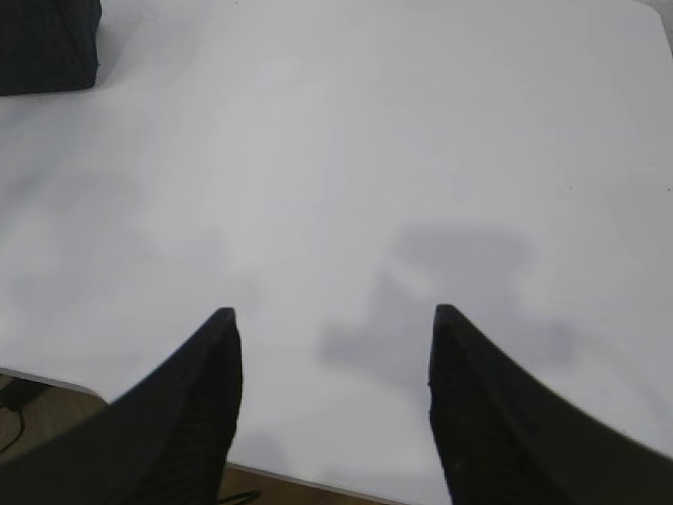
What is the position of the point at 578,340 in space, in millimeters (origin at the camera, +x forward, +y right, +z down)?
(359, 165, 73)

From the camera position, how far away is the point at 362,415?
1.080 ft

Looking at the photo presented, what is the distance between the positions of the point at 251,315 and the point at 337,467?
0.117 metres

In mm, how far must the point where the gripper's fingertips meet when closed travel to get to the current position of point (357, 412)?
227

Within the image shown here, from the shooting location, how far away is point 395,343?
14.04 inches

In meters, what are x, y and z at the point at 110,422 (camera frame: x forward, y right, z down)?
(0.074, -0.032, 0.027)

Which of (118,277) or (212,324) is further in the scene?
(118,277)

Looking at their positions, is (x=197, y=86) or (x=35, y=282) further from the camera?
(x=197, y=86)

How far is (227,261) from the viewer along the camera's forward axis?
39.3cm

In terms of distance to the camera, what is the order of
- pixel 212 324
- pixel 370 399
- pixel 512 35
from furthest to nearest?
pixel 512 35 → pixel 370 399 → pixel 212 324

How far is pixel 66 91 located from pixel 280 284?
0.300m

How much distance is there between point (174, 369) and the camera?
0.291 feet

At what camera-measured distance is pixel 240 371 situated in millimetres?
116

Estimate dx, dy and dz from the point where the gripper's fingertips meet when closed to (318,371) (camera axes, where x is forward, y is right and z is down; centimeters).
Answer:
(22.4, -1.3, 6.6)

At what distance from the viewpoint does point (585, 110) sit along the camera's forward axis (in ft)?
1.605

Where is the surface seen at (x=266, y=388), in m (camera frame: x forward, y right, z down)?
(0.339, -0.048, 0.101)

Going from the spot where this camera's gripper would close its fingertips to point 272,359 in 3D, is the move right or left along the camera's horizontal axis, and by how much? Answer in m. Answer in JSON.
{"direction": "left", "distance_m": 0.044}

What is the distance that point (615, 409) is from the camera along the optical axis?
33.2 cm

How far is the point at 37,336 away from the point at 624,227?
444 millimetres

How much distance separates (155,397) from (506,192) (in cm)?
39.6

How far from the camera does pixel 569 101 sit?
1.630 feet

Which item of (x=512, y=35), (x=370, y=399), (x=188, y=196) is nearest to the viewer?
(x=370, y=399)

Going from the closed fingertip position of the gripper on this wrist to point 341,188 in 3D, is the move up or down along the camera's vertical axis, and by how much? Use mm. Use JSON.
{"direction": "up", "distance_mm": 64}

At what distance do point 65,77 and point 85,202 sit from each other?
5.50 inches

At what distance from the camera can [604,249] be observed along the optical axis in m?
0.402

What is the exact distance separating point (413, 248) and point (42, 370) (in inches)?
10.72

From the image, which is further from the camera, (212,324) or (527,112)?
(527,112)
